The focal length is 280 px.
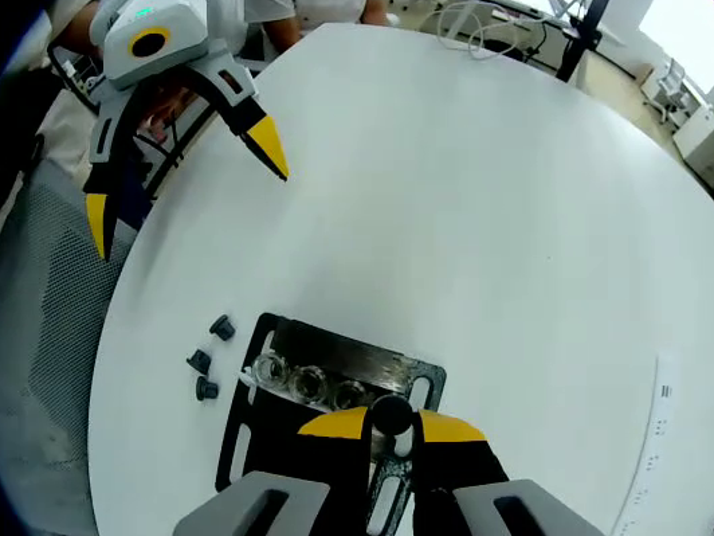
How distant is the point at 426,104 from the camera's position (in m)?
0.28

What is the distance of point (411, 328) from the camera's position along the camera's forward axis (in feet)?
0.64

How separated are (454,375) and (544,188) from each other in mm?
207

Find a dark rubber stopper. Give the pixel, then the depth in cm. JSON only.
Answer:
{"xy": [388, 415], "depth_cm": 11.2}

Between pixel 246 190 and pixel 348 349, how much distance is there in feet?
0.59

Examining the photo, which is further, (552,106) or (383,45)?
(383,45)

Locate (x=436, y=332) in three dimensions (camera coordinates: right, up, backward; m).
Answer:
(0.056, -0.046, -0.193)

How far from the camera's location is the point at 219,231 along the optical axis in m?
0.23

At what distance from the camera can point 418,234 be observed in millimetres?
221

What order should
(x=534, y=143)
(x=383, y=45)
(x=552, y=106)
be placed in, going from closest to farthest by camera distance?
(x=534, y=143), (x=552, y=106), (x=383, y=45)

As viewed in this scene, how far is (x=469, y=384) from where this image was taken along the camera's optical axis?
177 millimetres

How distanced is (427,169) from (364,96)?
13.3 cm

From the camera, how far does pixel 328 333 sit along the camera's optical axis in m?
0.16

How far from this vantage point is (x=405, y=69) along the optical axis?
315mm

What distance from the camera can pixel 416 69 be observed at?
0.32m

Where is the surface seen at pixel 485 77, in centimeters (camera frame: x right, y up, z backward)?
(17.6, 27.8, -31.3)

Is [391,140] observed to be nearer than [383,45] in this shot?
Yes

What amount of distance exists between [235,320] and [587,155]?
1.429ft
